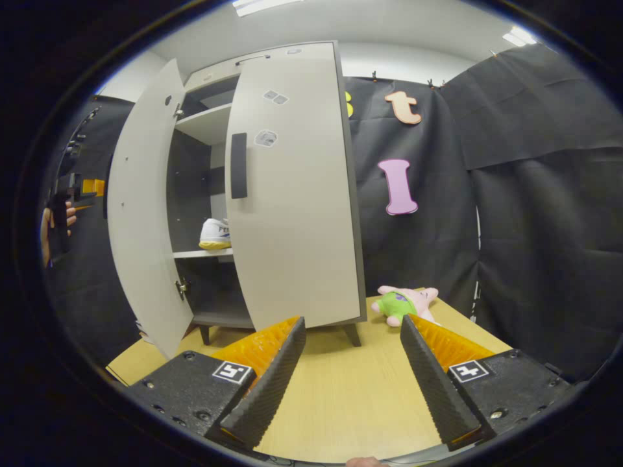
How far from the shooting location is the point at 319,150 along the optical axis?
16.42 inches

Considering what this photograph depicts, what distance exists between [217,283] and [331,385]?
1.836 feet

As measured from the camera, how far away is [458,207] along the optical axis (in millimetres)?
861

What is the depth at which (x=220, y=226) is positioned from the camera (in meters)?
0.462

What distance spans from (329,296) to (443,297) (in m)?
0.837

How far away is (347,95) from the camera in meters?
0.906

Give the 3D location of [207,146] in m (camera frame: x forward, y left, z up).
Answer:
(0.687, 0.430, 0.388)

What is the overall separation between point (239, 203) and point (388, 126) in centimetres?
90.2

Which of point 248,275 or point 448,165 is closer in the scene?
point 248,275

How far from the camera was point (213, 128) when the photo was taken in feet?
1.848

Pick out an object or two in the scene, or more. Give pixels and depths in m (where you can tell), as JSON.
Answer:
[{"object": "shoe cabinet", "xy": [217, 126], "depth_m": 0.555}, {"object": "plush toy", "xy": [405, 303], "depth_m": 0.576}, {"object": "table", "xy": [346, 401]}, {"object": "white shoe", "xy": [215, 233], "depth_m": 0.447}]

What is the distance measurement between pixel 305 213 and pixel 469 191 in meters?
0.950

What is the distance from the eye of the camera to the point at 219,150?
0.712m

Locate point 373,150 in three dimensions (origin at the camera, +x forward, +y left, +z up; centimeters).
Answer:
(89.1, -28.2, 45.5)

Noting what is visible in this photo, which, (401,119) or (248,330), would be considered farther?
(401,119)

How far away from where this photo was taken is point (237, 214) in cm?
40.4

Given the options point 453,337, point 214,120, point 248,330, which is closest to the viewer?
point 453,337

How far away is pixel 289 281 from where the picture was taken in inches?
17.31
